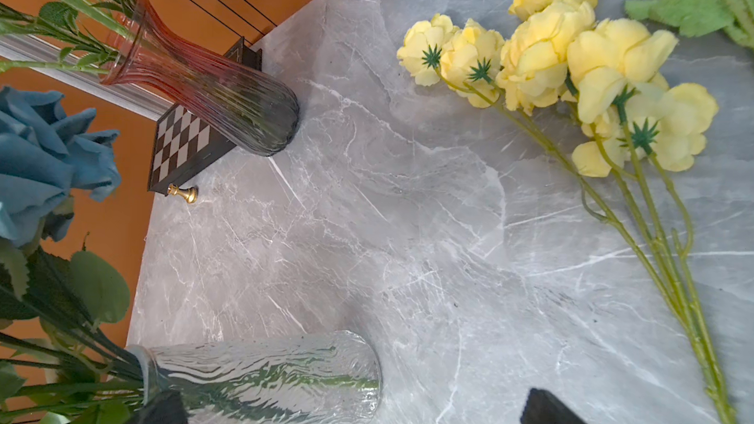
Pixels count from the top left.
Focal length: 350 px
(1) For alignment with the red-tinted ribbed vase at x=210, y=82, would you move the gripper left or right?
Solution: Left
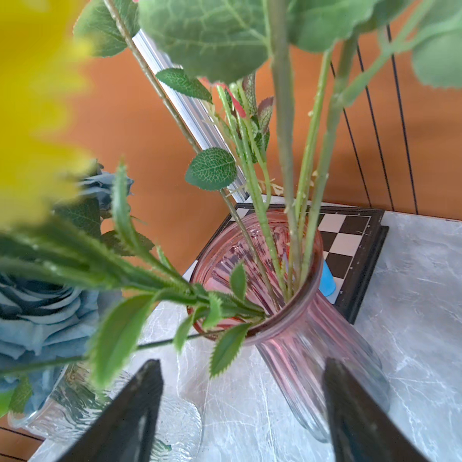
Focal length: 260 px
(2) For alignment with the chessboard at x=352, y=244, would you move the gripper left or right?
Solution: Right
